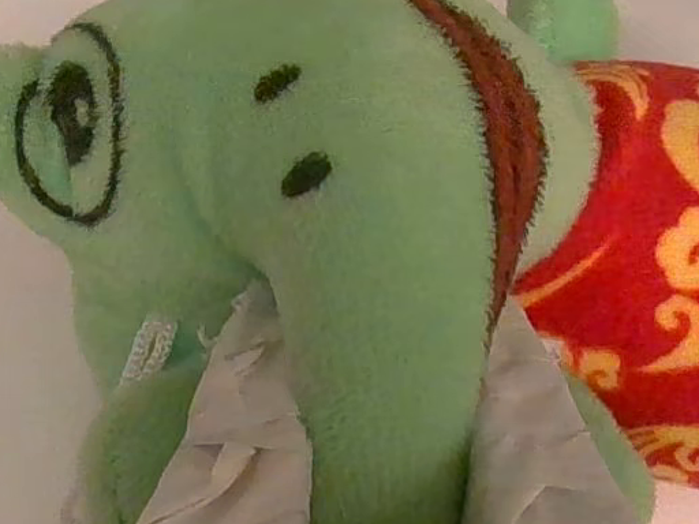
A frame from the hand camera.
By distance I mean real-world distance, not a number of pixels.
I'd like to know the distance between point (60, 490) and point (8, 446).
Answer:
Just about 1.4 cm.
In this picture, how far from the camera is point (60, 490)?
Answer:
The depth is 16.3 cm.
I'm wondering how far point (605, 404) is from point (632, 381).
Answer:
~0.5 cm
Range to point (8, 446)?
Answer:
About 16.5 cm.
